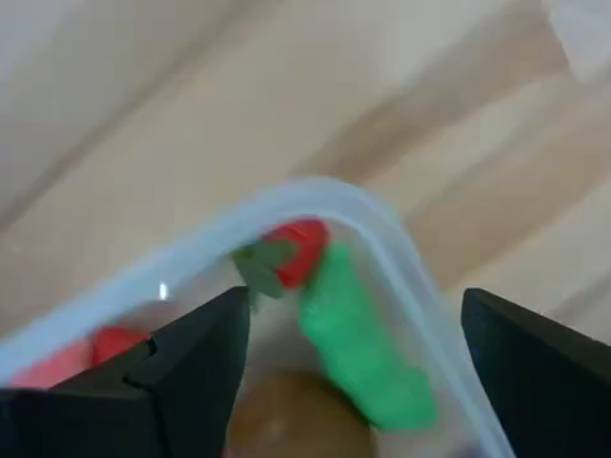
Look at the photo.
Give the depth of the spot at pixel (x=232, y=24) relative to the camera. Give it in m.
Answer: Looks like 0.138m.
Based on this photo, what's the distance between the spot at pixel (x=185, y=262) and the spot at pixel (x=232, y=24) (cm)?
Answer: I get 9.0cm.
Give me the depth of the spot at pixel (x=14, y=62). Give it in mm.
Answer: About 138mm.
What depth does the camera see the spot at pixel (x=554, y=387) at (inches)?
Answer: 2.7in or so.
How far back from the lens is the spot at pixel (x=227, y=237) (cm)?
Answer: Its depth is about 16.4cm.
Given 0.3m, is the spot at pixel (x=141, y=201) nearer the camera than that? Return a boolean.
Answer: true
